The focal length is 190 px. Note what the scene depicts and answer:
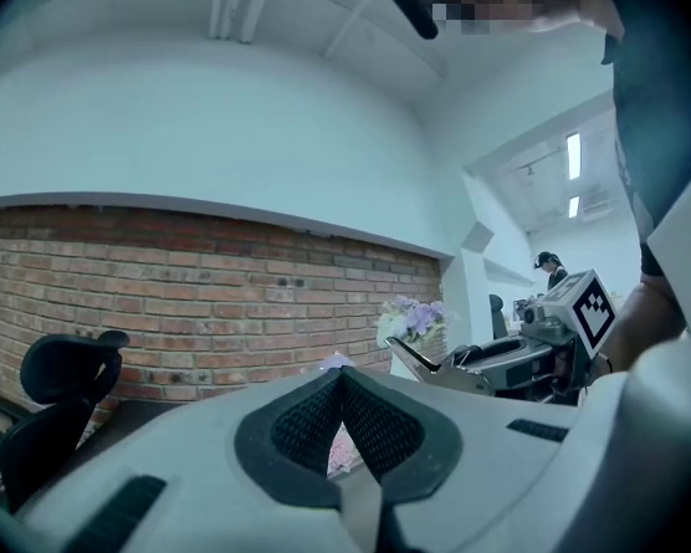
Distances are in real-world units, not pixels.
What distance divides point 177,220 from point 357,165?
863 mm

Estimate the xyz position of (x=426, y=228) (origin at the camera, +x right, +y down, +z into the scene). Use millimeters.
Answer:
(520, -307, 1130)

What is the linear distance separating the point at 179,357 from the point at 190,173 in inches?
24.66

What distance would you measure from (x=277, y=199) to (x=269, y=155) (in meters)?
0.211

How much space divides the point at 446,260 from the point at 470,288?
0.266 meters

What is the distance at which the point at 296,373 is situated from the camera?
67.4 centimetres

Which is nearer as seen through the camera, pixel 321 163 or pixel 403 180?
pixel 321 163

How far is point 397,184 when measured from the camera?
41.42 inches

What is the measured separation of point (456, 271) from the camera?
1.238 meters

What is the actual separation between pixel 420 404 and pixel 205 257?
745 mm

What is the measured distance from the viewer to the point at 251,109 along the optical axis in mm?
624

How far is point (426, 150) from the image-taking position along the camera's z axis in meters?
1.440

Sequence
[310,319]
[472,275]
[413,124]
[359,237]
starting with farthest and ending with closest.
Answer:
[413,124]
[472,275]
[359,237]
[310,319]

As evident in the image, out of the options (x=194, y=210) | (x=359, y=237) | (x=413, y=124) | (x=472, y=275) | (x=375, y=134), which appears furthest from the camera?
(x=413, y=124)

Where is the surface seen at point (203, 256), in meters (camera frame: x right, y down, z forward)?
(-0.510, -0.071, 0.568)

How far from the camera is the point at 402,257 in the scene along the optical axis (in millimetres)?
1128

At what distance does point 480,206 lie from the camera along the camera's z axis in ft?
4.028

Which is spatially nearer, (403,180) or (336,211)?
(336,211)

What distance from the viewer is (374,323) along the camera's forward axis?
0.925 m

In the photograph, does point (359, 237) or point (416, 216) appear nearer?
point (359, 237)

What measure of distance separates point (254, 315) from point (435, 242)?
1114 mm

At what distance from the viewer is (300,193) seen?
686 mm

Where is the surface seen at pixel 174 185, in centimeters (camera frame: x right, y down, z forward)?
(-55.0, -29.6, 43.6)
